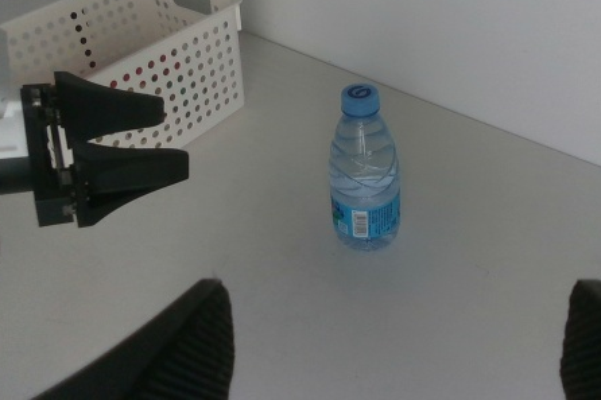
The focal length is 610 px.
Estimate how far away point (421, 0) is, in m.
0.696
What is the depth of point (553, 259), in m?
0.564
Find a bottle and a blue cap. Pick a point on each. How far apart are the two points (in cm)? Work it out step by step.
Bottle: pixel (364, 162), depth ≈ 50.2 cm
Blue cap: pixel (361, 103), depth ≈ 48.3 cm
Gap across the image ≈ 4.7 cm
Depth gap = 50.2 - 48.3 = 1.9 cm
Distance = sqrt(gap across the image^2 + depth gap^2) = sqrt(4.7^2 + 1.9^2) = 5.1 cm
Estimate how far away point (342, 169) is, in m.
0.511
